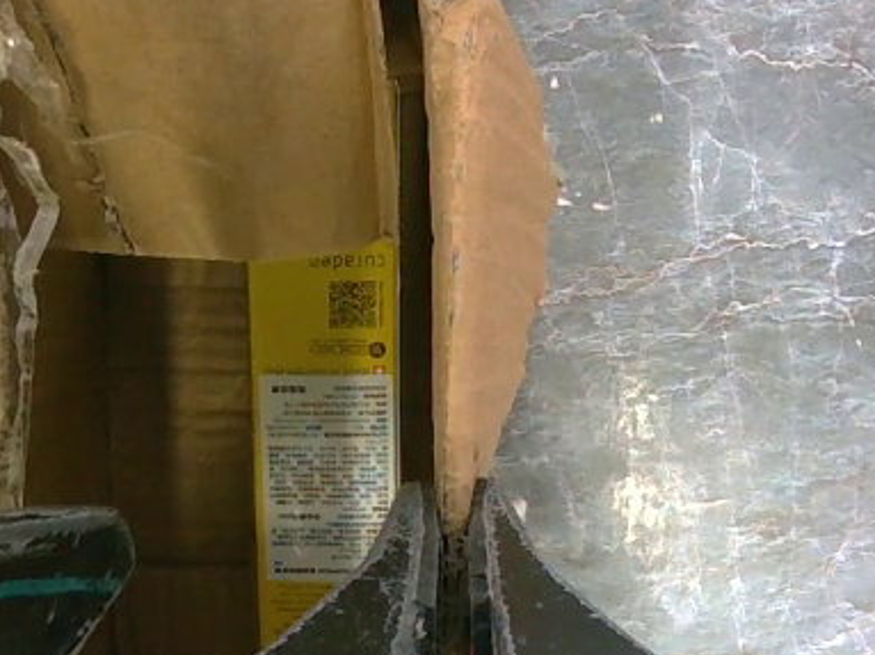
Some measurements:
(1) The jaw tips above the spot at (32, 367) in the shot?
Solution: Nope.
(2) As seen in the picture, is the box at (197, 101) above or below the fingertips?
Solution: Above.
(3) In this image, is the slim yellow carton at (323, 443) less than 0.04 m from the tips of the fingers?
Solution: Nope.
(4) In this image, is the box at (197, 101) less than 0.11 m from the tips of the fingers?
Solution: Yep.
